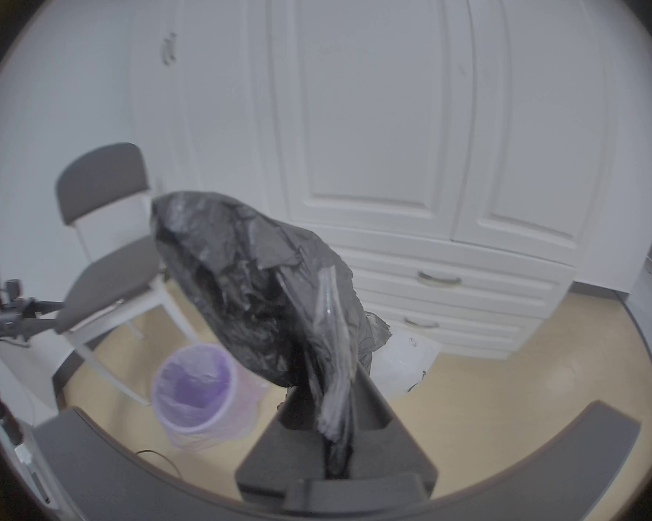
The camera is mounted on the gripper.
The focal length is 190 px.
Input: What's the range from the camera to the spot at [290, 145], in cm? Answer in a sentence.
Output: The spot at [290, 145] is at a depth of 38.3 cm.
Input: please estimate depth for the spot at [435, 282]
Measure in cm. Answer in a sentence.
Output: The spot at [435, 282] has a depth from the camera of 43.3 cm.
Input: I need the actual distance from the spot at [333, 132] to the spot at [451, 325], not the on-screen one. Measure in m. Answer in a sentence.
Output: Between the spot at [333, 132] and the spot at [451, 325], the distance is 0.605 m.
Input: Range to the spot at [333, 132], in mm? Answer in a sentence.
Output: The camera is separated from the spot at [333, 132] by 339 mm.
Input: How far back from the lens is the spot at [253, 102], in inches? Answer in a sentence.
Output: The distance between the lens and the spot at [253, 102] is 13.6 in.
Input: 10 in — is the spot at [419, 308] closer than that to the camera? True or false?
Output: false
